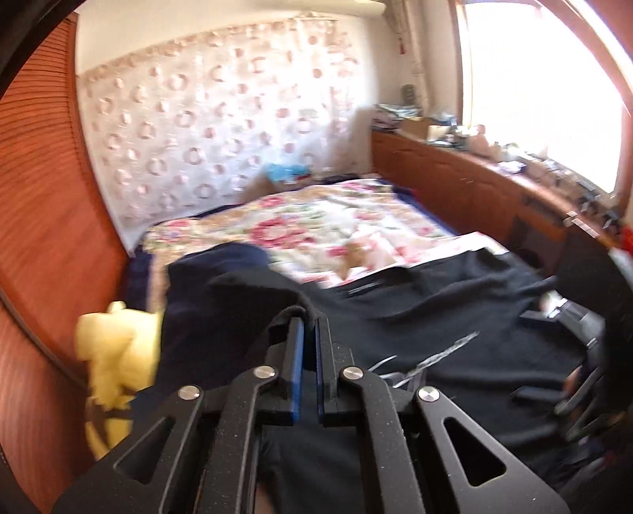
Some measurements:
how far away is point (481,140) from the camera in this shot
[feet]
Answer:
4.0 feet
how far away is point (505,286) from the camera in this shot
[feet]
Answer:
1.1 feet
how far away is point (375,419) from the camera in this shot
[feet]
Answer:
0.2 feet
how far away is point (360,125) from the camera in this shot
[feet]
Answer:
6.1 feet
